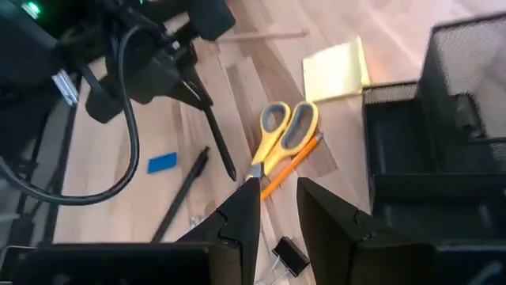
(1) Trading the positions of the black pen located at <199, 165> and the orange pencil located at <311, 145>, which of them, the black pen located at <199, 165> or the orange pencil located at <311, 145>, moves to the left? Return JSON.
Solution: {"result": "the orange pencil"}
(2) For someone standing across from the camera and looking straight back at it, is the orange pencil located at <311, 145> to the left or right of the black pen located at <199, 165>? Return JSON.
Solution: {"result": "left"}
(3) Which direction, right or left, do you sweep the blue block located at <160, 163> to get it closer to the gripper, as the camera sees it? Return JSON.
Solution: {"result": "right"}
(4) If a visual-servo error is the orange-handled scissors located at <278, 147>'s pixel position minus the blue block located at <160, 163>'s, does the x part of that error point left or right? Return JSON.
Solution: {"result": "right"}
